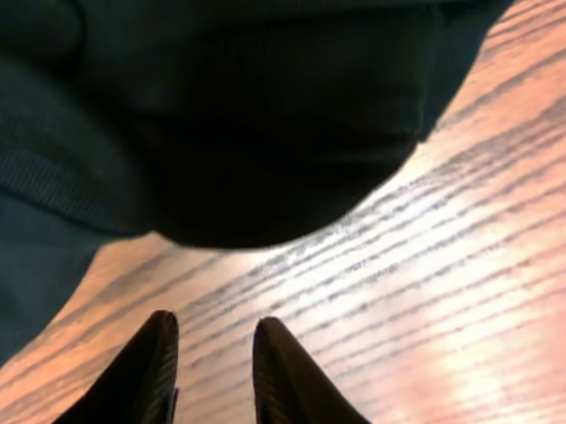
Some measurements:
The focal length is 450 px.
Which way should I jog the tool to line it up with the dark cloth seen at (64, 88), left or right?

Left.

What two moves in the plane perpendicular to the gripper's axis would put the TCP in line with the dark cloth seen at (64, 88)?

Left: 0.039 meters / up: 0.041 meters.

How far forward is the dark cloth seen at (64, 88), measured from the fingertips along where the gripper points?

0.043 meters.

